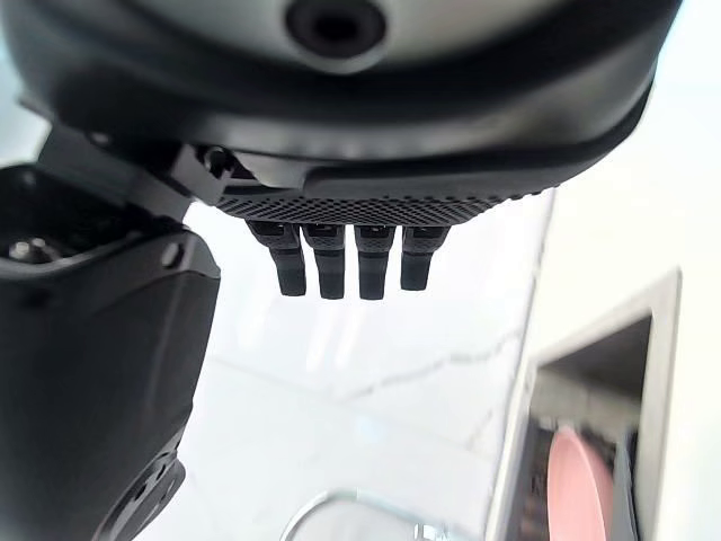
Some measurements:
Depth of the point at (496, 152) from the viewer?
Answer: About 5.5 centimetres.
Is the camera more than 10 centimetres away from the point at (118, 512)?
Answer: No.
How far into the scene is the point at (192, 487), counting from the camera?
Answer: About 57.6 centimetres.
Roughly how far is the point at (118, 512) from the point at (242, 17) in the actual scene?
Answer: About 9.0 centimetres.
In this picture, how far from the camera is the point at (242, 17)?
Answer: About 4.1 centimetres.
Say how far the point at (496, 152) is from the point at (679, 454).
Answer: About 24.4 centimetres.
